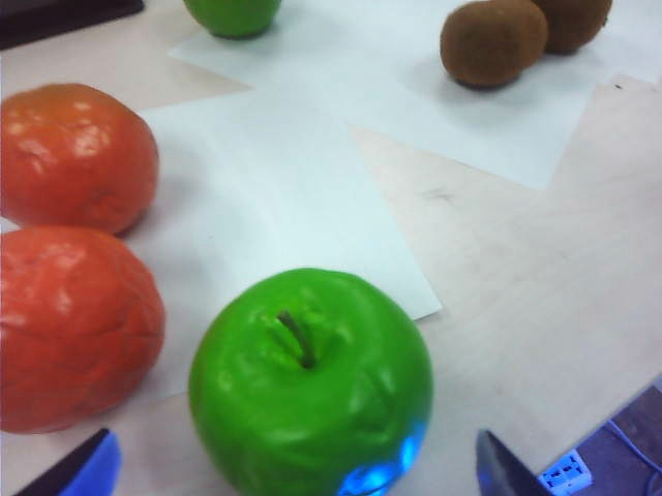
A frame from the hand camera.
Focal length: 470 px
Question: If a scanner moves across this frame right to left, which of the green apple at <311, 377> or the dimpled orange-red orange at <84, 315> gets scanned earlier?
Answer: the green apple

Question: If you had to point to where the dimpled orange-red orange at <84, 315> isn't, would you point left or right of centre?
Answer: right

